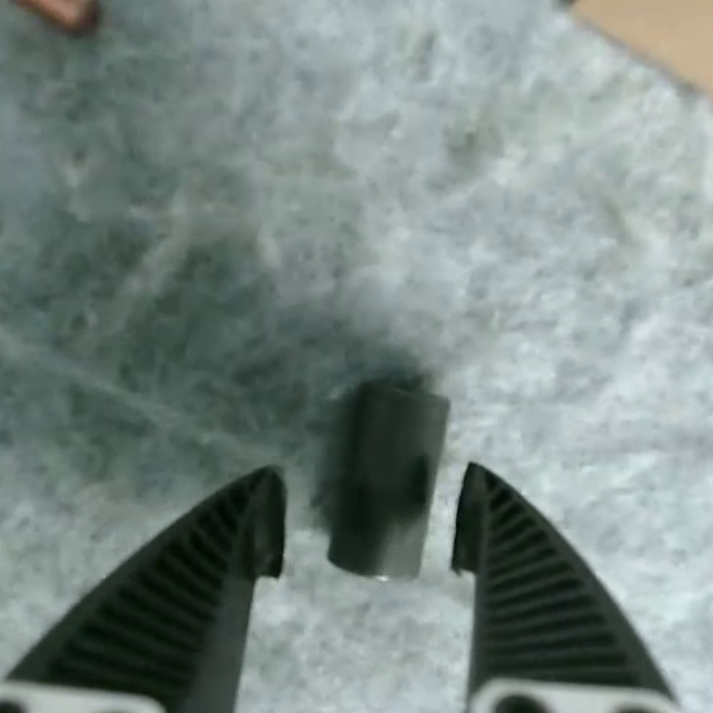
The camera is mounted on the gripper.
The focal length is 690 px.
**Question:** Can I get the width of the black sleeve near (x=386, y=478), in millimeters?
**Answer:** That'd be about 18 mm.

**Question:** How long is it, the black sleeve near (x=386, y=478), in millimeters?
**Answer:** It measures roughly 34 mm.

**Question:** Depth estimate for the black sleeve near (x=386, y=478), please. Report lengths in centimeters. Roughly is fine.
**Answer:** The black sleeve near (x=386, y=478) sits about 12 cm away.

